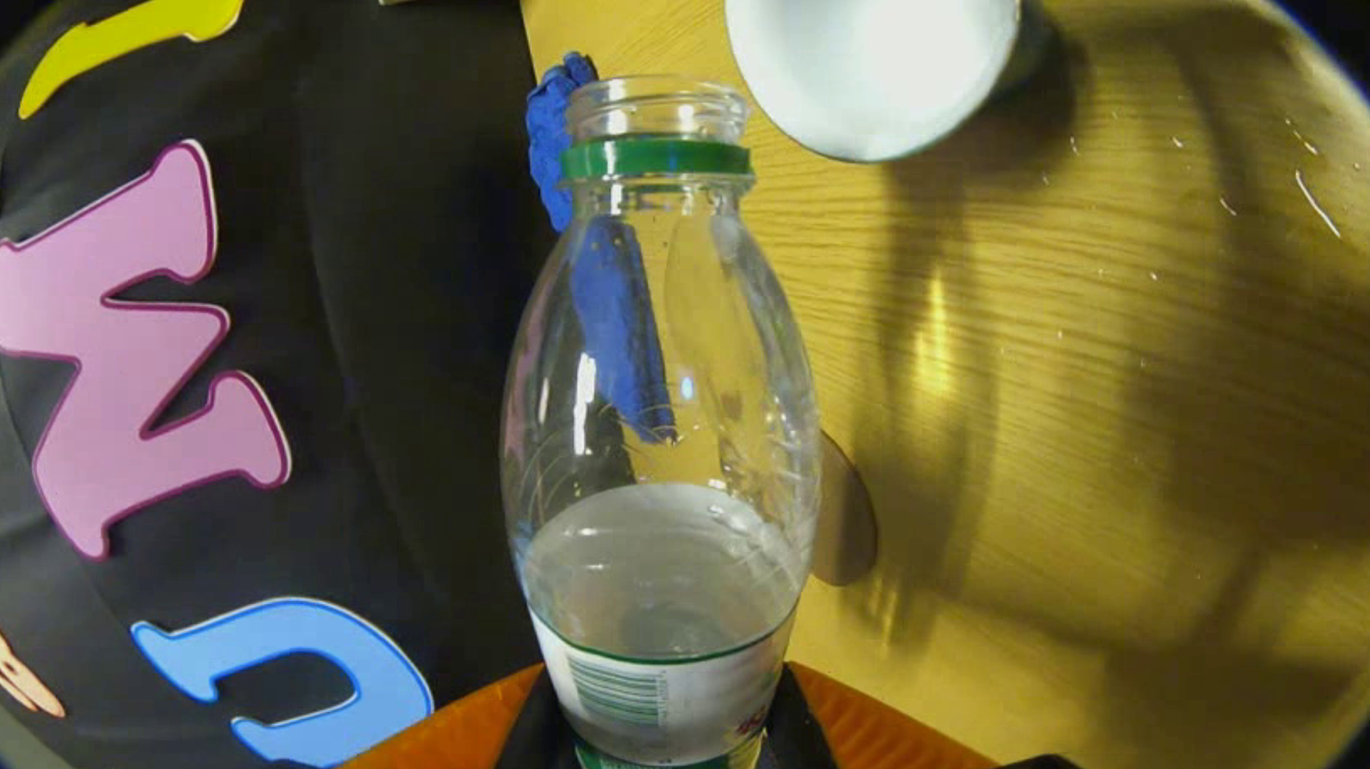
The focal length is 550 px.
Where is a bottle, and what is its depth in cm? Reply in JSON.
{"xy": [662, 445], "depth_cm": 7.7}
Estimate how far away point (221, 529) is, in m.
0.38
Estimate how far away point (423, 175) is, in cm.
41.8
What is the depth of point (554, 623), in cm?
8.9
